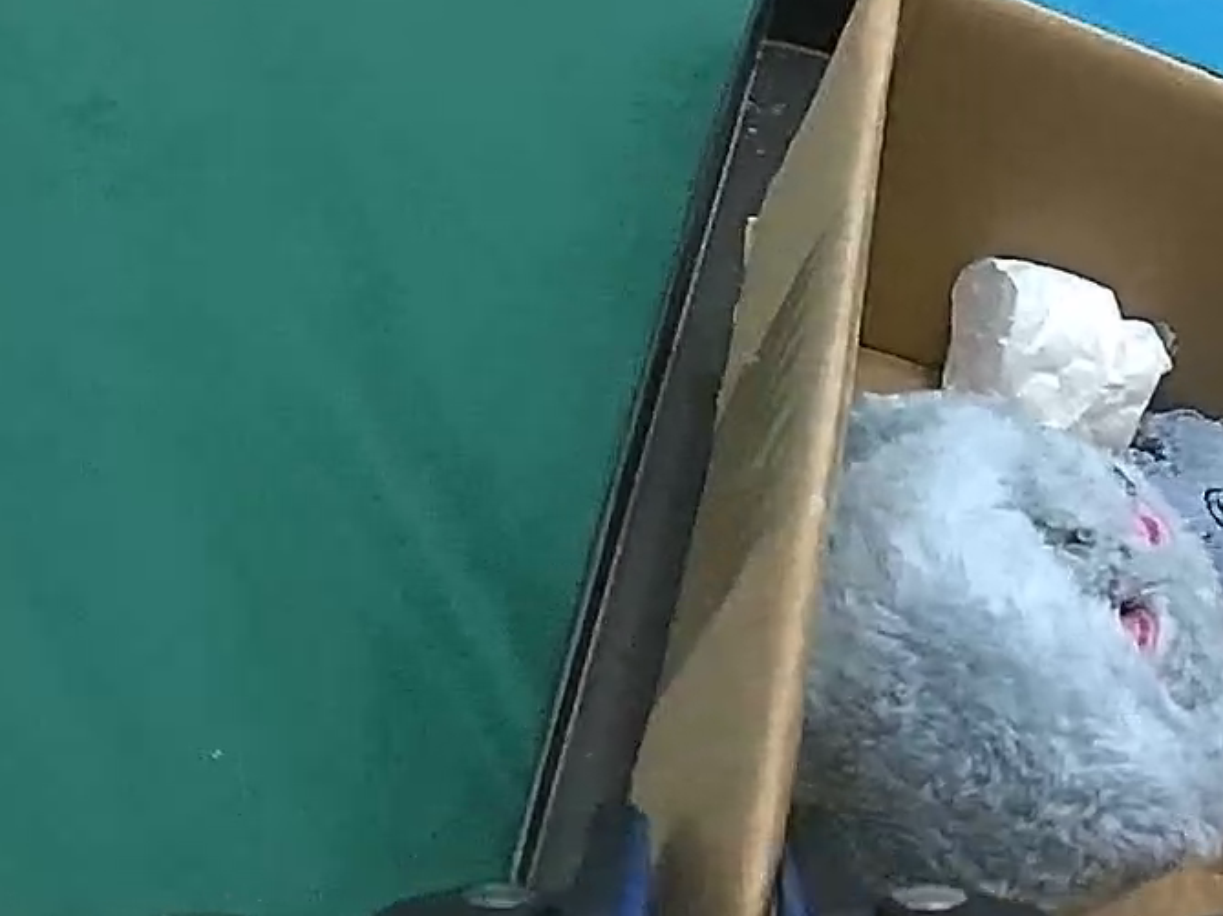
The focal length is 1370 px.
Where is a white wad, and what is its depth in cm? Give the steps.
Position in the image: (1053, 346)
Edges: (951, 309), (1158, 388)
Apparent size = √((1158 - 951)² + (388 - 309)²) = 222 px
Physical size ≈ 4.3 cm
Distance = focal length × physical size / apparent size = 1370 × 4.3 / 222 = 26.5 cm
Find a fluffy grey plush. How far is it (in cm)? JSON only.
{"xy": [1008, 684], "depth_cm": 16.9}
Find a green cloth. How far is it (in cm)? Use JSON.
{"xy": [2, 245], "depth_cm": 27.2}
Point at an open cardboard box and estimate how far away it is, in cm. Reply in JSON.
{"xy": [1099, 154], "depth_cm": 24.1}
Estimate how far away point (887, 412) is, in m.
0.215
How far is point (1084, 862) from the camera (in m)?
0.173
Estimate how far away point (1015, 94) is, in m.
0.236
